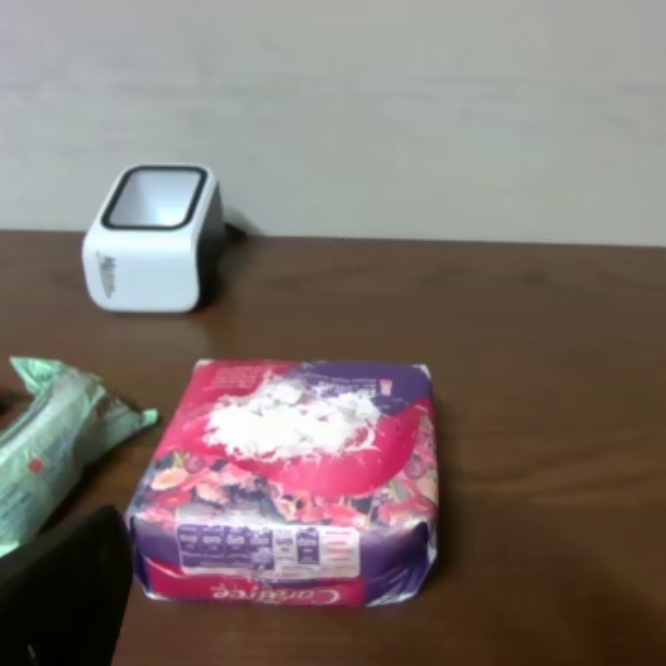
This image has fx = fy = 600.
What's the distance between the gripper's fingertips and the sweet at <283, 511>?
16.3 cm

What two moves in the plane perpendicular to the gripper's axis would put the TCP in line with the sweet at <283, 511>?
5.6 cm left and 9.7 cm down

